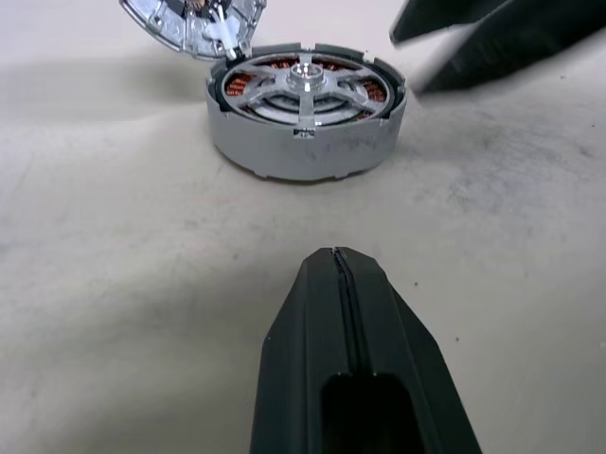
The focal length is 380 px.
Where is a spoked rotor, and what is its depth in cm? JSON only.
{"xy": [305, 83], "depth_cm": 18.0}
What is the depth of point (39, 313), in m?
0.116
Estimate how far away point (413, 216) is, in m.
0.157
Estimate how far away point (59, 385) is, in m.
0.101
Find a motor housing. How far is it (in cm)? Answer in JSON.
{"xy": [303, 143], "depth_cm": 14.9}
